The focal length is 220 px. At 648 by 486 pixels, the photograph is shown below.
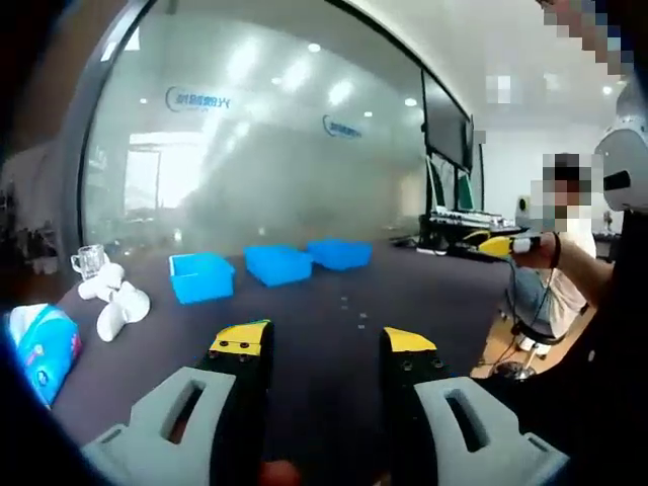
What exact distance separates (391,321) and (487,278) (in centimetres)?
36.6

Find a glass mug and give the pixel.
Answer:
[89,261]

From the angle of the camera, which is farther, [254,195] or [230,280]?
[254,195]

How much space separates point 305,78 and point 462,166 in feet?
3.074

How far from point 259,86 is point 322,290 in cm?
74.0

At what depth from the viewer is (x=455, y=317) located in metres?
0.287

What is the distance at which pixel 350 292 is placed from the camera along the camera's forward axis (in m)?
0.412

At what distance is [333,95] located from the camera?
2.780 feet

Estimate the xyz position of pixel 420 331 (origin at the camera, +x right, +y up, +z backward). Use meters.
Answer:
(0.127, -0.135, -0.262)

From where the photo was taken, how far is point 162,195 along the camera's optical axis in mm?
502

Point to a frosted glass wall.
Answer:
(264, 152)

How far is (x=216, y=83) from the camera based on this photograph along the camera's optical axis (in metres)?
0.527

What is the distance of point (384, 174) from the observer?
114.0 cm

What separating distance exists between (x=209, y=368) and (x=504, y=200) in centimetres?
370.8

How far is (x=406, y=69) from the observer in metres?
1.208

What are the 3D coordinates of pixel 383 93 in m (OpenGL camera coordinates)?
(0.320, 0.854, -1.061)

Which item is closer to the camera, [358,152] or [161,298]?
[161,298]

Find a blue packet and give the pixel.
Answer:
(43, 349)

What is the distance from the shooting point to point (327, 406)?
0.466 feet

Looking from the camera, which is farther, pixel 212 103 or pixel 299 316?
pixel 212 103
